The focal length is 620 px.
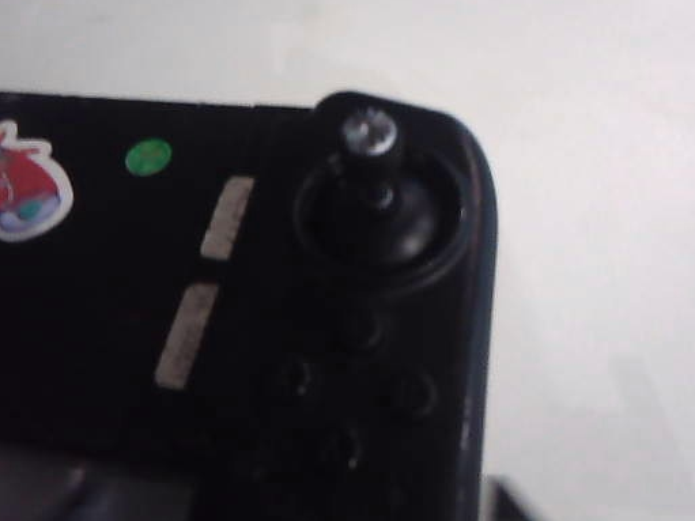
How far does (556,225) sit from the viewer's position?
14.2 cm

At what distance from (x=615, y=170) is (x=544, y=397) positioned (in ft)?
0.197

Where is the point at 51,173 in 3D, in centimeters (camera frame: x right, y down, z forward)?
(-6.2, -1.8, 13.0)

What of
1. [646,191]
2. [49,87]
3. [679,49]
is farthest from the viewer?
[49,87]

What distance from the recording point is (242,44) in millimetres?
188

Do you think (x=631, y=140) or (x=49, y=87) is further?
(x=49, y=87)

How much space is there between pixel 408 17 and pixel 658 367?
12.1 cm

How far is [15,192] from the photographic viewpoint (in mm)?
128

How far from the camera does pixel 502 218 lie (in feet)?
0.476

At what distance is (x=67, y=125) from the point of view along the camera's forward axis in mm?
135

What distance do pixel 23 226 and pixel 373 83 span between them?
97mm

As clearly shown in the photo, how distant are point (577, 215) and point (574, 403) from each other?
0.146 ft

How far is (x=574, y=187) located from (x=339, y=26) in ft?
0.288

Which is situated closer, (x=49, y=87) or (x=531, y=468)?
(x=531, y=468)

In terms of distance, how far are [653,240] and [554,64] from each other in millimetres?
59

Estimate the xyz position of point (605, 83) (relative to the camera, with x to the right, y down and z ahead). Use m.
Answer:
(0.068, -0.047, 0.162)

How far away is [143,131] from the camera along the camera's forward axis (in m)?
0.132

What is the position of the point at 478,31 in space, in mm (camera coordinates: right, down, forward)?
(38, -66, 178)

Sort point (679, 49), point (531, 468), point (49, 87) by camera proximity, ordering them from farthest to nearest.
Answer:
point (49, 87) → point (679, 49) → point (531, 468)

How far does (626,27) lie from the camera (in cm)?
17.1

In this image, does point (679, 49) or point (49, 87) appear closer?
point (679, 49)

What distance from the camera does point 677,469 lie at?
11.4cm

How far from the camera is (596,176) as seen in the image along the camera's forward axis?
0.484 feet
